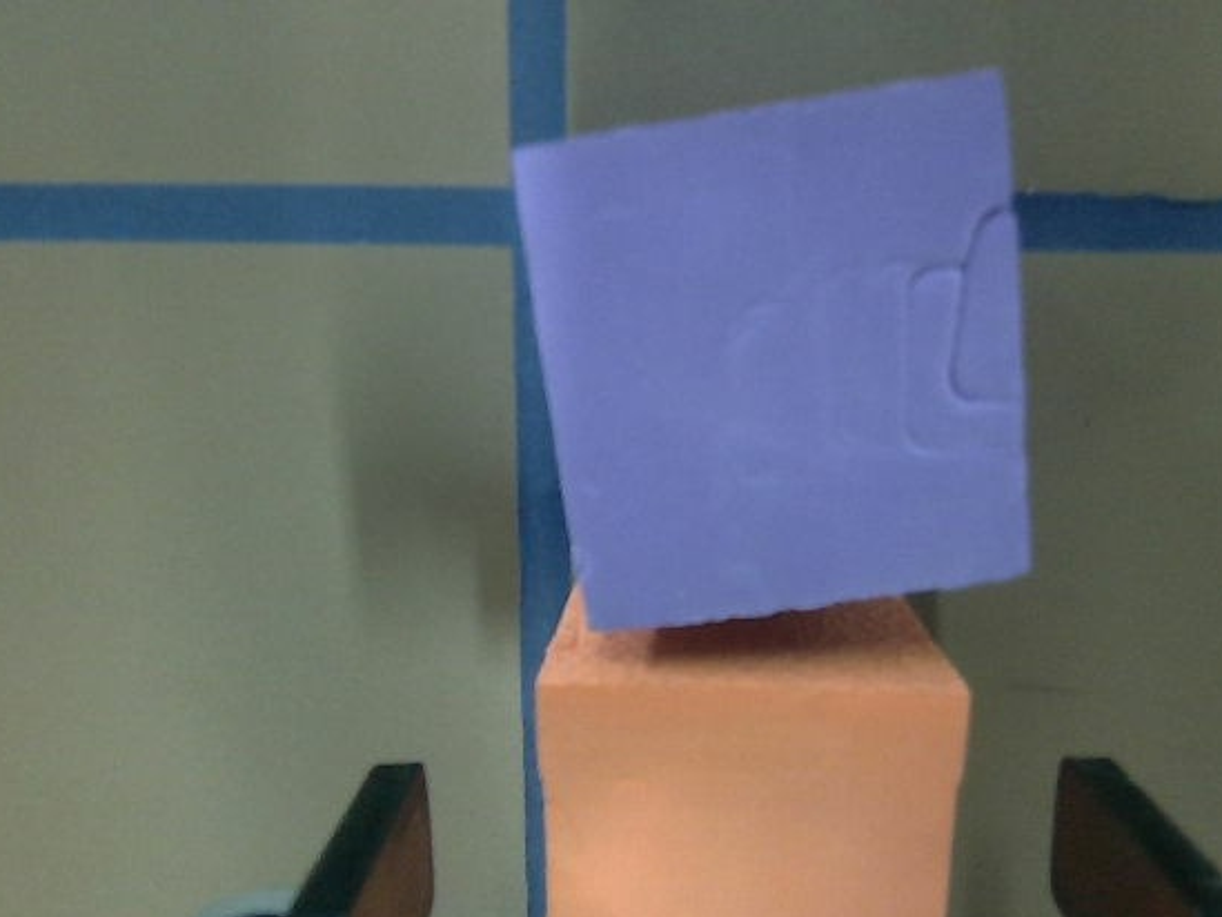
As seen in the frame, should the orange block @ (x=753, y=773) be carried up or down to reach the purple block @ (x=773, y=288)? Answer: up
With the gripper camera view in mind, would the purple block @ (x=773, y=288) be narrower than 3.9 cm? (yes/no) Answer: no
